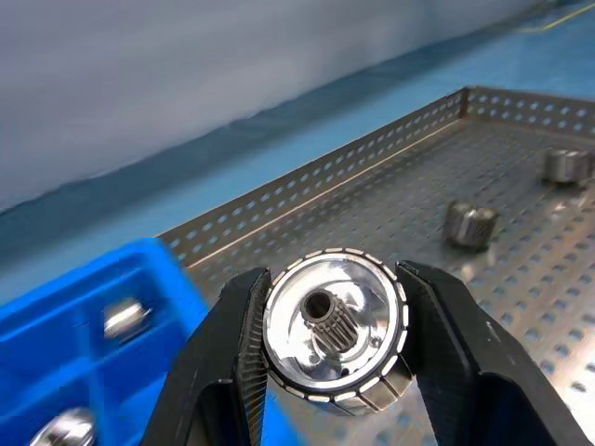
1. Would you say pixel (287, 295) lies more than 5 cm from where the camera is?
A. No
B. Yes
B. Yes
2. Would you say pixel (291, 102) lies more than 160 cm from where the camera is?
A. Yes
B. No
B. No
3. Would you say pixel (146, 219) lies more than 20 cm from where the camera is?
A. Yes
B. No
A. Yes
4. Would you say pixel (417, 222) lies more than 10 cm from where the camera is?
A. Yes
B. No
A. Yes
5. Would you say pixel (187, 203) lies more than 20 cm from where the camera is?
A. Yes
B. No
A. Yes
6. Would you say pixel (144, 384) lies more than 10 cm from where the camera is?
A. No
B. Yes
B. Yes
